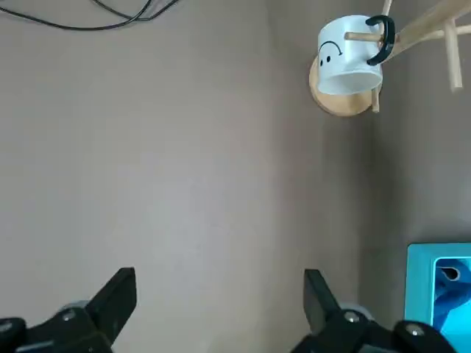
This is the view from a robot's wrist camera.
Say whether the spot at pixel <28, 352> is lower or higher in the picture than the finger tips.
lower

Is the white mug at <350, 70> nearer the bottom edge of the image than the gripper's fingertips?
no

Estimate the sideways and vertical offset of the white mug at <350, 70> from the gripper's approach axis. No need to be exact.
16 cm to the right, 17 cm up

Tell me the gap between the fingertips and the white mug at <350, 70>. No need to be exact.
35 cm

